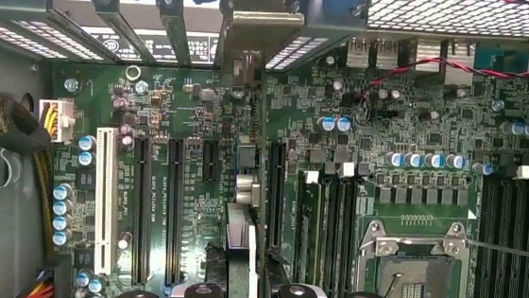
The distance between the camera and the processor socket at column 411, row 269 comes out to 0.241 m.
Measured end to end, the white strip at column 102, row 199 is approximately 0.086 m.
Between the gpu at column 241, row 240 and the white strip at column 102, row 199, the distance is 0.109 m.
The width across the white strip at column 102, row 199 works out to 0.013 m.
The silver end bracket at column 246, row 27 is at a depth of 0.124 m.
